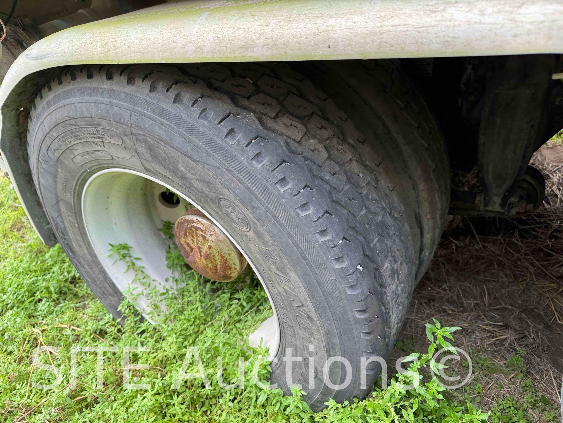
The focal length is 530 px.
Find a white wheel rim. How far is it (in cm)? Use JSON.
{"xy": [138, 227], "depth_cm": 130.5}
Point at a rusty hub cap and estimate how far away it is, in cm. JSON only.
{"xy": [207, 247], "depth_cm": 105.5}
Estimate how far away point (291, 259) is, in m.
0.862
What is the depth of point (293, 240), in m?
0.847
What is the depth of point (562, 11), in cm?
54.8
